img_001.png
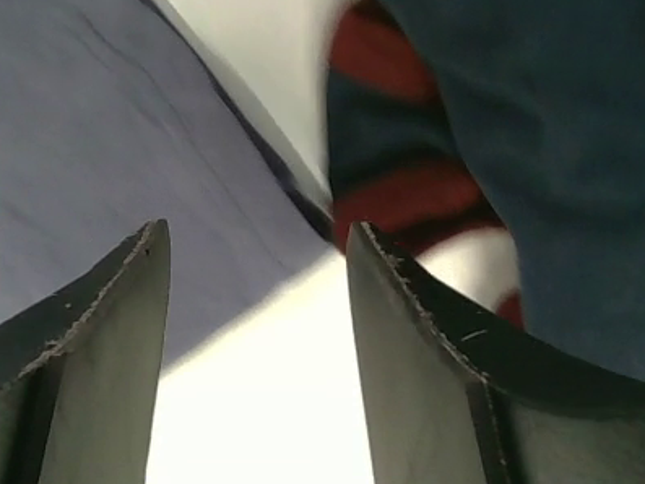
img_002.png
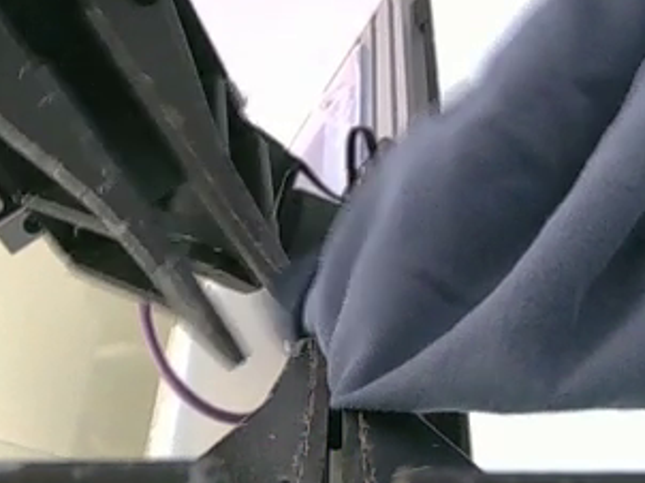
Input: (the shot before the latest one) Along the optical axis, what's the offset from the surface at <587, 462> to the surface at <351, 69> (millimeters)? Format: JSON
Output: {"value_mm": 134}
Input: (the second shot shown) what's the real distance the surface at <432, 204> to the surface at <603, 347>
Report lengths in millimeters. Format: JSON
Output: {"value_mm": 39}
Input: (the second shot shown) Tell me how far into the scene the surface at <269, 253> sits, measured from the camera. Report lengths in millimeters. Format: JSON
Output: {"value_mm": 179}
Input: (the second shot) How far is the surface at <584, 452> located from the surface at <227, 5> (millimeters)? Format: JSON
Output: {"value_mm": 573}
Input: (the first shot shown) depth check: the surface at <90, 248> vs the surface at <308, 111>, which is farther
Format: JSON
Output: {"value": "surface at <90, 248>"}
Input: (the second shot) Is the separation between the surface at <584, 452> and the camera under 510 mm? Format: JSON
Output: {"value": true}
